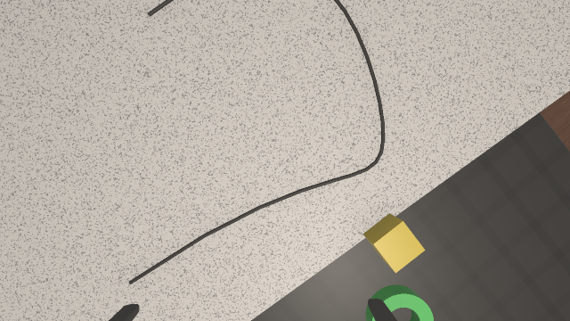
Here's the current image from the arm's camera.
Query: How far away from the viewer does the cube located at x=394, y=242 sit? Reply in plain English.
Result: The depth of the cube located at x=394, y=242 is 27.4 centimeters.
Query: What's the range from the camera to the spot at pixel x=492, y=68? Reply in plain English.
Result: From the look of it, the spot at pixel x=492, y=68 is 30.3 centimeters from the camera.
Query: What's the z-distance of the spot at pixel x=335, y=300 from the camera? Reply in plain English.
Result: The spot at pixel x=335, y=300 appears at a camera distance of 31.0 centimeters.
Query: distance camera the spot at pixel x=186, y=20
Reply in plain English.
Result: Relative to the camera, the spot at pixel x=186, y=20 sits at a depth of 29.0 centimeters.
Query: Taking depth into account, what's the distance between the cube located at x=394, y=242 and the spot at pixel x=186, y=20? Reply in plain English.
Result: Between the cube located at x=394, y=242 and the spot at pixel x=186, y=20, the distance is 26.3 centimeters.
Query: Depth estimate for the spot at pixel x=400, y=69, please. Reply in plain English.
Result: The spot at pixel x=400, y=69 has a depth from the camera of 29.9 centimeters.
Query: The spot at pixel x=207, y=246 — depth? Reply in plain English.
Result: In camera coordinates, the spot at pixel x=207, y=246 has a depth of 30.0 centimeters.
